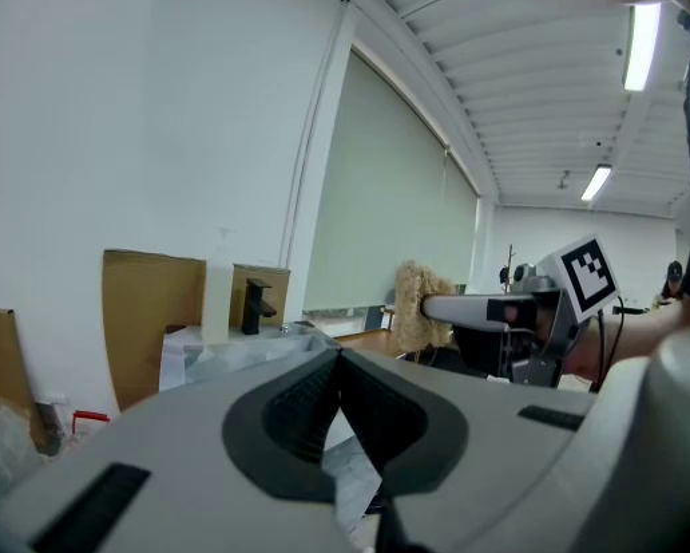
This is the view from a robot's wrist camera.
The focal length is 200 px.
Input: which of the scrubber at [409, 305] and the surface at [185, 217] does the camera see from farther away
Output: Probably the surface at [185, 217].
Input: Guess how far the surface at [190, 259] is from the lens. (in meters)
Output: About 0.524 m.
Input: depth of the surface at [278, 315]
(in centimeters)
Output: Depth: 75.0 cm.
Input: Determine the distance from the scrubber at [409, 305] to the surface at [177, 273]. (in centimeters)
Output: Best guess: 63.8 cm.
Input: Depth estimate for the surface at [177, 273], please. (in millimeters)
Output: Roughly 495 mm.
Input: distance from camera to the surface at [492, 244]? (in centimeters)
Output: Maybe 383.8 cm.
